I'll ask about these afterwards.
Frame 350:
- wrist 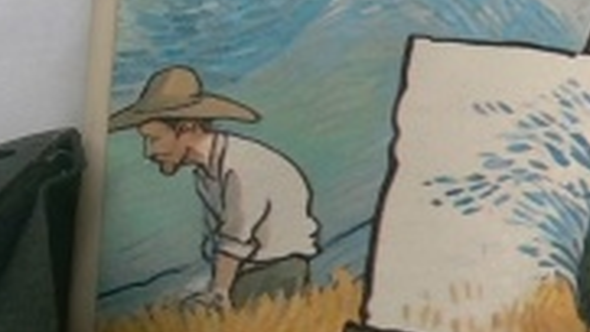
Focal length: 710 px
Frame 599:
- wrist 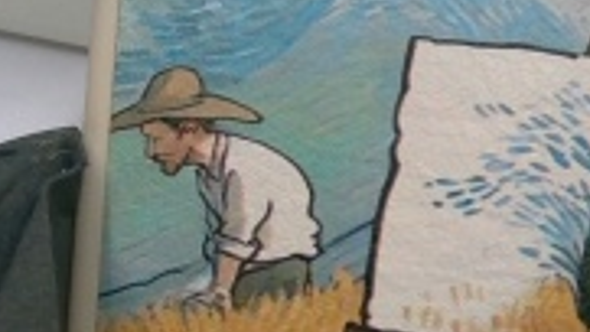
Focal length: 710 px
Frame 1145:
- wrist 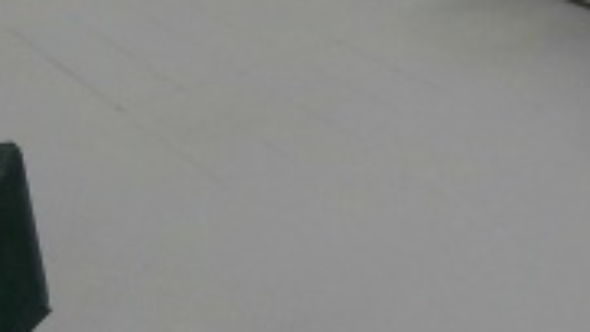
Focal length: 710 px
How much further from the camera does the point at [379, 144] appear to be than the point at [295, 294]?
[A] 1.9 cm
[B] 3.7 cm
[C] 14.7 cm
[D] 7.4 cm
D
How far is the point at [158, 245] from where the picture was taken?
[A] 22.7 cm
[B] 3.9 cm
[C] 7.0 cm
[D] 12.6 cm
A
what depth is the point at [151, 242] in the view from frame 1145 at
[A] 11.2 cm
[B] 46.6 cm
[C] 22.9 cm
C
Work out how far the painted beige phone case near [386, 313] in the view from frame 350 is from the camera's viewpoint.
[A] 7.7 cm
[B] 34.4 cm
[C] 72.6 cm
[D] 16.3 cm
A
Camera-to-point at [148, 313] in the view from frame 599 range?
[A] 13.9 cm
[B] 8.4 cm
B
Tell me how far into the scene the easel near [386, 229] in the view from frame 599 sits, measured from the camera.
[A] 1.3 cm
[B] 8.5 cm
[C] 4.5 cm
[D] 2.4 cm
B
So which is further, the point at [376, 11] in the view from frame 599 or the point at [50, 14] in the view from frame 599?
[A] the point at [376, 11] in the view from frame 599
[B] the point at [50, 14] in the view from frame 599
B
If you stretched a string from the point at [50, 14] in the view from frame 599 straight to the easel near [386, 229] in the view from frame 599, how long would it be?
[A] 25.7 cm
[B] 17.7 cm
A
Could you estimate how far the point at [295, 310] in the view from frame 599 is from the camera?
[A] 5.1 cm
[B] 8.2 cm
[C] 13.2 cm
B
